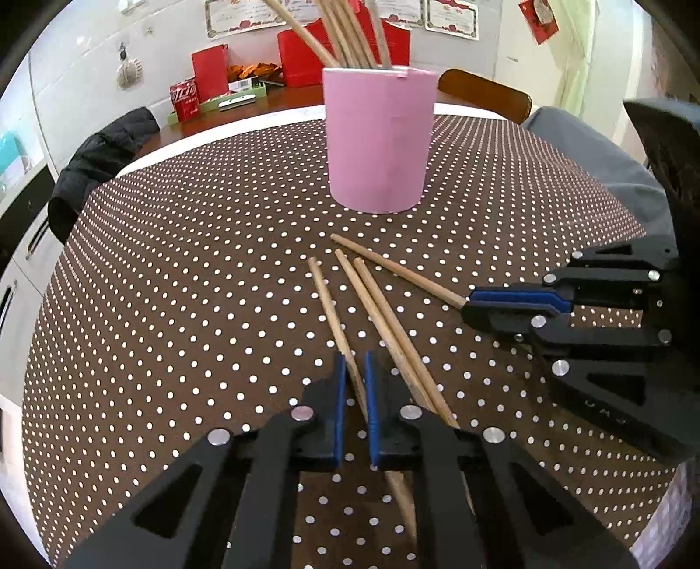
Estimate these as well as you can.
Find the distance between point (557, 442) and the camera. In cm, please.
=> 9.5 cm or so.
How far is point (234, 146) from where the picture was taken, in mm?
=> The camera is 302 mm from point (234, 146).
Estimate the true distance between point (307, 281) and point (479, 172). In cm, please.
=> Roughly 22.7 cm in a straight line.
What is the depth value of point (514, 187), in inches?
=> Estimated at 9.4 in.
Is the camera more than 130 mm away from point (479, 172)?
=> yep
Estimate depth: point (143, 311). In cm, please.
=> Close to 14.5 cm.
